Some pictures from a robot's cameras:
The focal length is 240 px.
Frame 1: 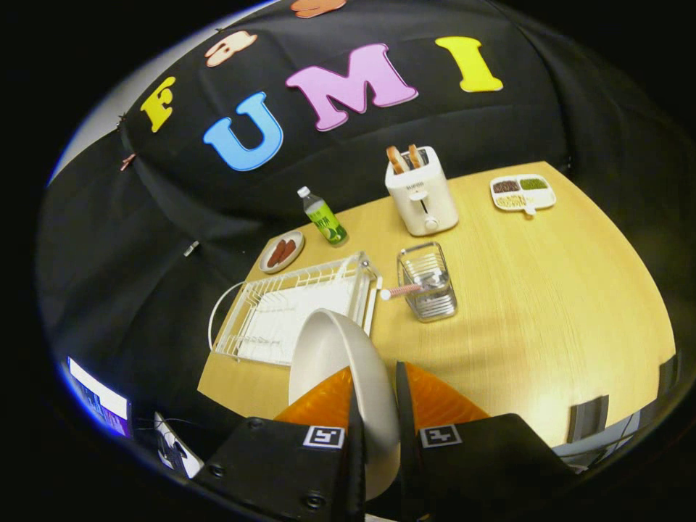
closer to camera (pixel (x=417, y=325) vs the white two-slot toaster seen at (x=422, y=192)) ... Pixel (x=417, y=325).
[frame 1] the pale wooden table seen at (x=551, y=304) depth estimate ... 24.7 cm.
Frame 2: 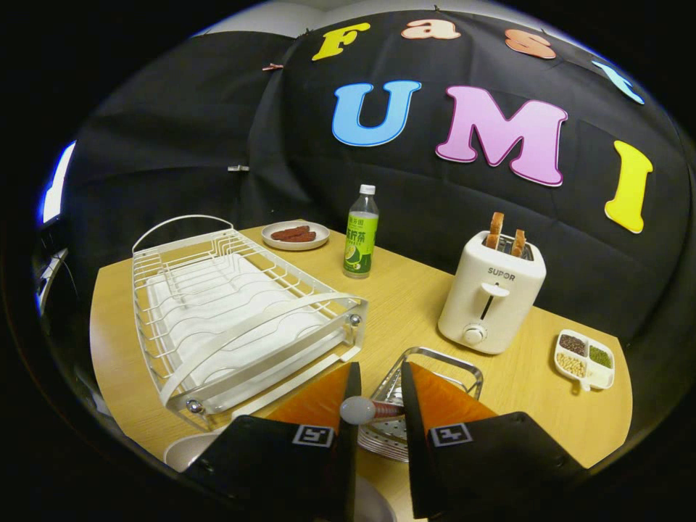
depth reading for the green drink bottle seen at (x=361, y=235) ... 43.1 cm.
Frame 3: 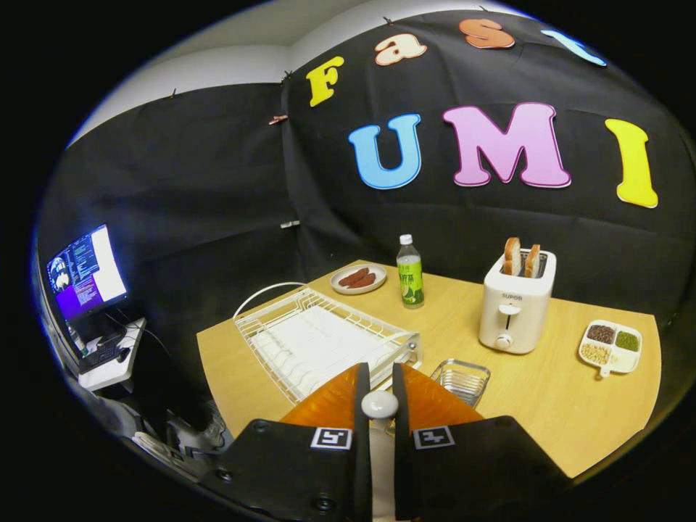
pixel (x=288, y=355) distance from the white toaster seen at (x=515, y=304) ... 45.7 cm.
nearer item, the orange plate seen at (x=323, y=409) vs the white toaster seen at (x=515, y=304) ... The orange plate.
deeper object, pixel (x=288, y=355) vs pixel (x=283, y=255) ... Pixel (x=283, y=255).
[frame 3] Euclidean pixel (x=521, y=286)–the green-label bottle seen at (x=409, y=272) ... 26.5 cm.
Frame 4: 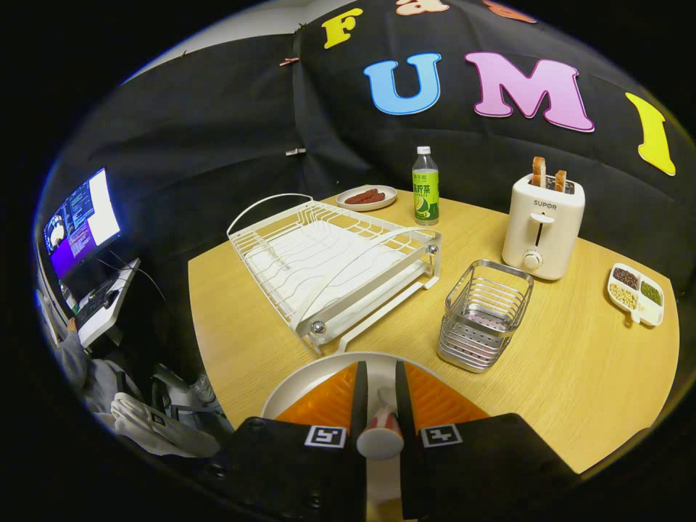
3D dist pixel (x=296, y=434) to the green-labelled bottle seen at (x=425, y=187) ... 49.9 cm.
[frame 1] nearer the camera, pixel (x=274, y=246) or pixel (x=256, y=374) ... Pixel (x=256, y=374).
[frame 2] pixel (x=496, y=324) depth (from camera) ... 25.3 cm.
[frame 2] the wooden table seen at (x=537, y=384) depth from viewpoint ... 20.7 cm.
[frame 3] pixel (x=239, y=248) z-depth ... 101.9 cm.
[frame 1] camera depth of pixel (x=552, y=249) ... 31.2 cm.
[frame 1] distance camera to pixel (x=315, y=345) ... 22.6 cm.
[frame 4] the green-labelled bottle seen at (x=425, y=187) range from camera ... 45.5 cm.
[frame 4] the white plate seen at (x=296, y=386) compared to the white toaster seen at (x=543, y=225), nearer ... The white plate.
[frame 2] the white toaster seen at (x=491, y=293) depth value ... 23.4 cm.
